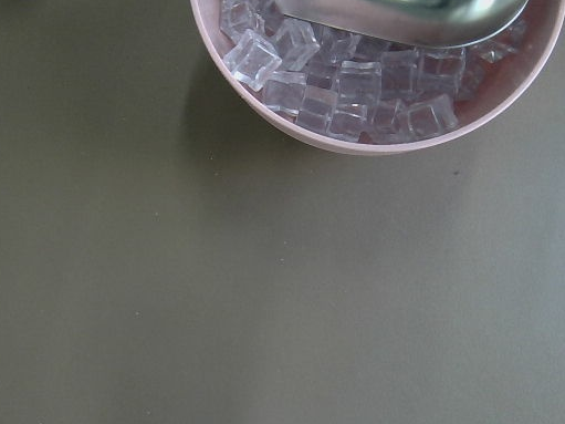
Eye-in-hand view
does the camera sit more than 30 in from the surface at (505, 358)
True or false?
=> False.
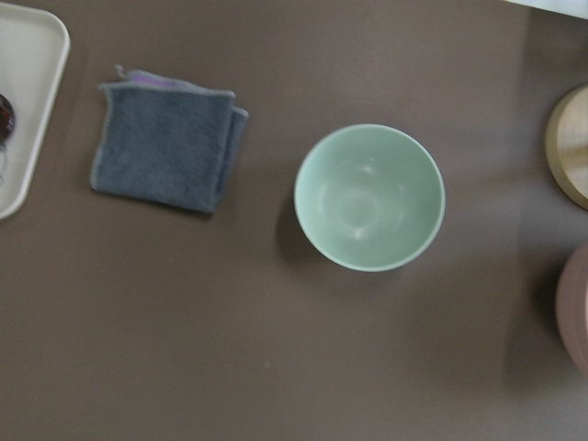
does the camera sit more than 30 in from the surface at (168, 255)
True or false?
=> False.
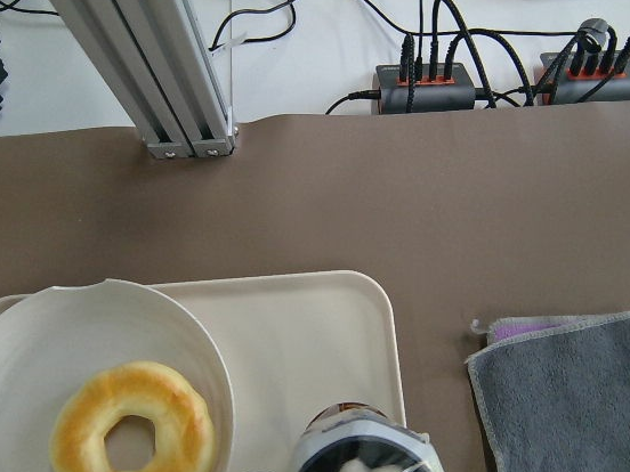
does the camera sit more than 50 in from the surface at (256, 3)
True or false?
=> False.
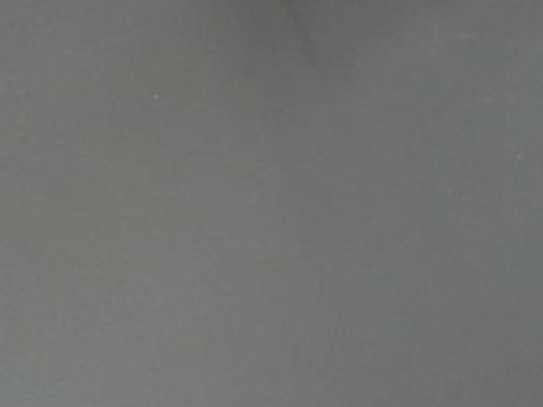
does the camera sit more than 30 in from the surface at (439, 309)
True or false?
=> False.
